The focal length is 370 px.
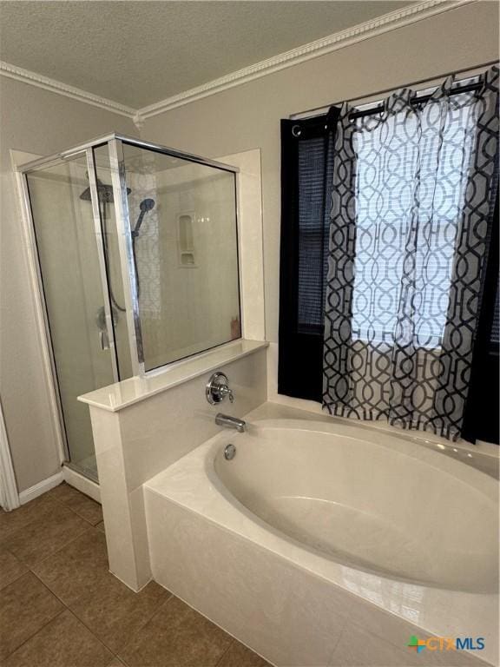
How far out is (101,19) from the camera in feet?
5.02

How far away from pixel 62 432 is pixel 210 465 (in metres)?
1.19

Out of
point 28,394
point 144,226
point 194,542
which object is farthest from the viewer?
point 28,394

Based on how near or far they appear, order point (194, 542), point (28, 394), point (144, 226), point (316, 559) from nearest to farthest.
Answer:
point (316, 559) < point (194, 542) < point (144, 226) < point (28, 394)

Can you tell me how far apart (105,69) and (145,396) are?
1734 mm

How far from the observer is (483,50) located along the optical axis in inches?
57.0

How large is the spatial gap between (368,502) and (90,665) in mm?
1314

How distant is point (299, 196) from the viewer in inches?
76.1

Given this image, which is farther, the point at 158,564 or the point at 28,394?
the point at 28,394

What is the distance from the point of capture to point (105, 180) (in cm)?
159

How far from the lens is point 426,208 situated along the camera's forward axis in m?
1.62

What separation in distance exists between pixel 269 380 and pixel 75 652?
152 cm

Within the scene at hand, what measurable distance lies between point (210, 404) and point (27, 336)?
3.74ft

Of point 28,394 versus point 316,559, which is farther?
point 28,394

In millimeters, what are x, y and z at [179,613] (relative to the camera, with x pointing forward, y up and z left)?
(1481, -1136, 287)

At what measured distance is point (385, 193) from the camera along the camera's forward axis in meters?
1.71

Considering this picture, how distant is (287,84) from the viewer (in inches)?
75.2

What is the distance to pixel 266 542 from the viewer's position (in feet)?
3.97

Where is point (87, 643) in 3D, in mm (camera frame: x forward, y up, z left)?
(1378, -1168, 614)

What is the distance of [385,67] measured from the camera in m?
1.65

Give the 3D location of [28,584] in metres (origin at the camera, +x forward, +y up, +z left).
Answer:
(1.64, -1.13, 0.99)

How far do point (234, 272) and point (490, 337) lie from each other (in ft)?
4.61

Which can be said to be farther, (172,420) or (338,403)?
(338,403)
